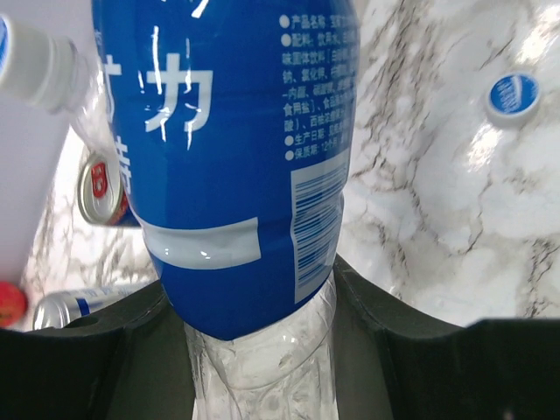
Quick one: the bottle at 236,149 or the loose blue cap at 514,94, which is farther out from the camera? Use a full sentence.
From the camera's viewpoint, the farther of the loose blue cap at 514,94 and the bottle at 236,149 is the loose blue cap.
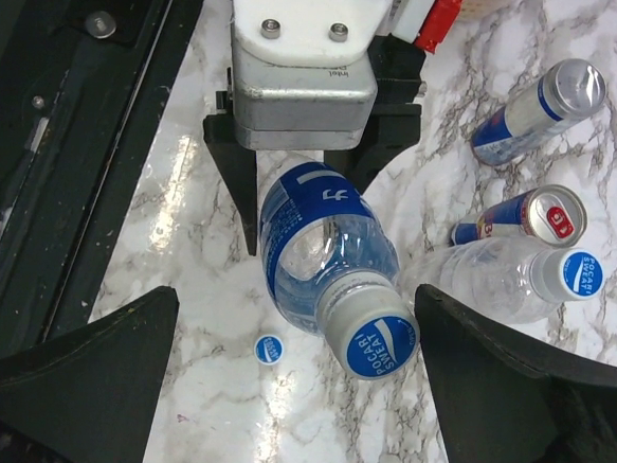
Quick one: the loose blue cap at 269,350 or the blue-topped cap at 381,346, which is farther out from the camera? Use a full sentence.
From the camera's viewpoint, the farther of the blue-topped cap at 381,346 and the loose blue cap at 269,350 is the loose blue cap.
